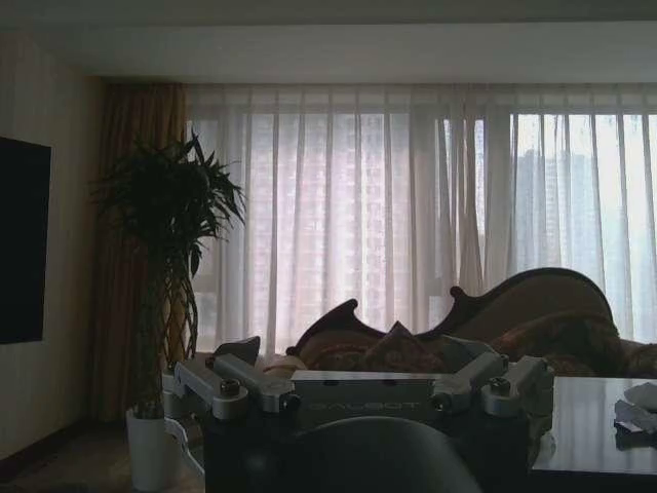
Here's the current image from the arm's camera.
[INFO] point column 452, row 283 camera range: 2.703 m
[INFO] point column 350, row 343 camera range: 2.004 m
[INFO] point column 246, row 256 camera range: 2.770 m
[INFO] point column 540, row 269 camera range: 2.105 m
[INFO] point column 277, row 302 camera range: 2.742 m
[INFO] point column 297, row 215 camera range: 2.770 m
